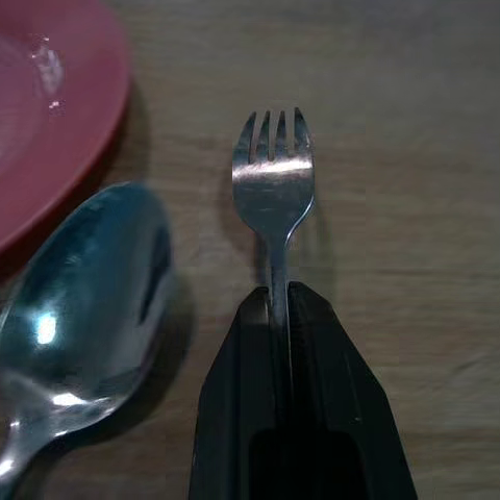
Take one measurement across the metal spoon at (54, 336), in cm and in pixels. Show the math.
Real size ≈ 3.3 cm
Endpoints: (4, 310), (141, 381)
Size in the image = sqrt((141 - 4)^2 + (381 - 310)^2) = 154 px
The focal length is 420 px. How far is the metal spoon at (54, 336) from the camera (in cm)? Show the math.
Depth = focal length * real size / size in the image = 420 * 3.3 / 154 = 9.0 cm
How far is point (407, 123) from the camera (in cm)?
16.3
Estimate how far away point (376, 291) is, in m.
0.117
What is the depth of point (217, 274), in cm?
11.6
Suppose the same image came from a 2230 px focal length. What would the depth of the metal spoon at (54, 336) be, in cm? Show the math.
Depth = focal length * real size / size in the image = 2230 * 3.3 / 154 = 47.8 cm
